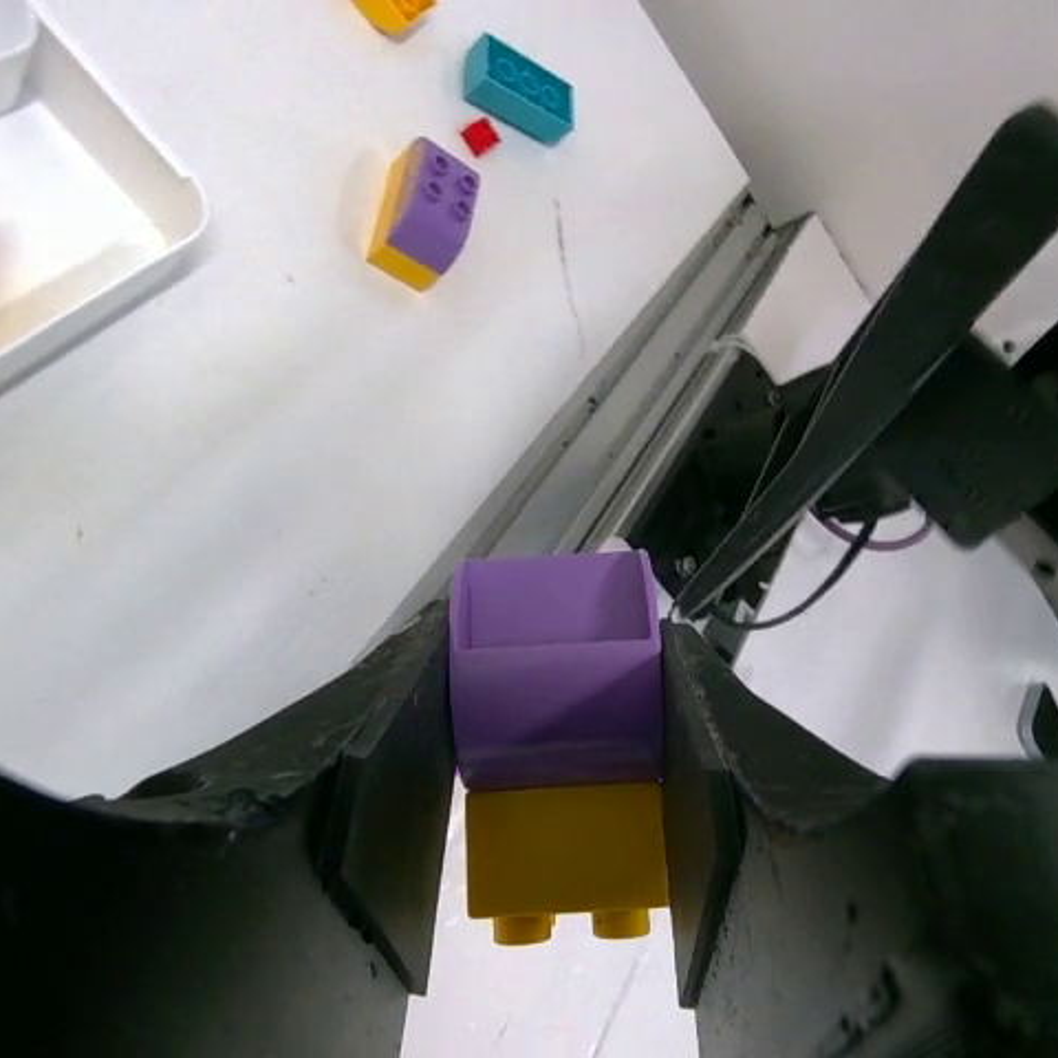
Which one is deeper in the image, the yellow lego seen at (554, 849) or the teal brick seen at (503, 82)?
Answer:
the teal brick
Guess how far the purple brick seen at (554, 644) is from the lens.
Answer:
130 millimeters
